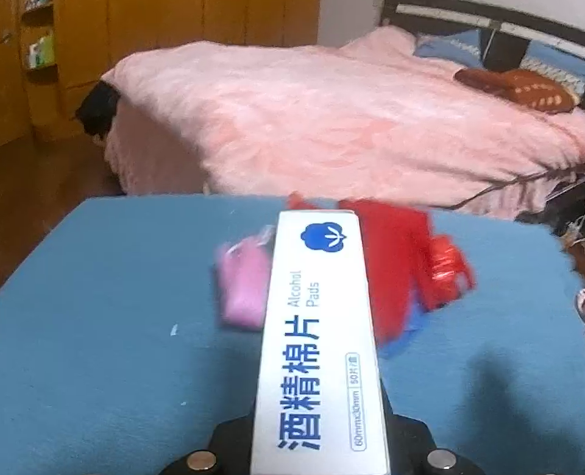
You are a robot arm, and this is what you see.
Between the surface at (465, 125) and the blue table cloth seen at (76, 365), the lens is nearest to the blue table cloth seen at (76, 365).
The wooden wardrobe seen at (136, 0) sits 2.219 m from the camera.
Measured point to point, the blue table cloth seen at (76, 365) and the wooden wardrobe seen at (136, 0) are 2.945 m apart.
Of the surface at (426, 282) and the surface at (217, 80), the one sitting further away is the surface at (217, 80).
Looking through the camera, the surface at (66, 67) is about 2.187 m away.
